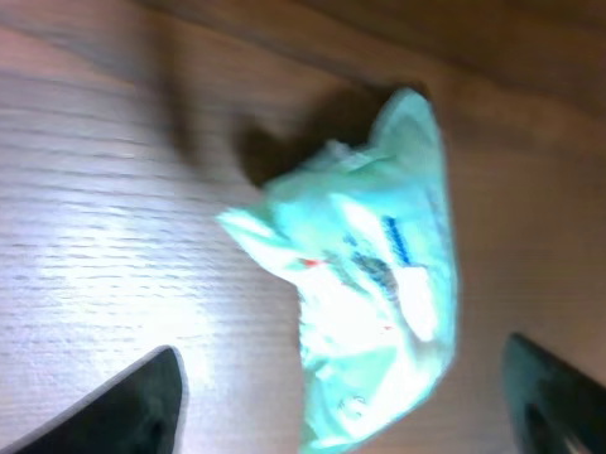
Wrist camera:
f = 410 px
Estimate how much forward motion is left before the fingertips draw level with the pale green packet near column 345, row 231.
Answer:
3.3 centimeters forward.
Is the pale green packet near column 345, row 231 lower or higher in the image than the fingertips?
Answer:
In the image, the pale green packet near column 345, row 231 appears higher than the fingertips.
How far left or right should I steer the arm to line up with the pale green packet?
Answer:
Just about 0.4 centimeters to the right.
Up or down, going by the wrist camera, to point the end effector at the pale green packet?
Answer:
Up, in the image.
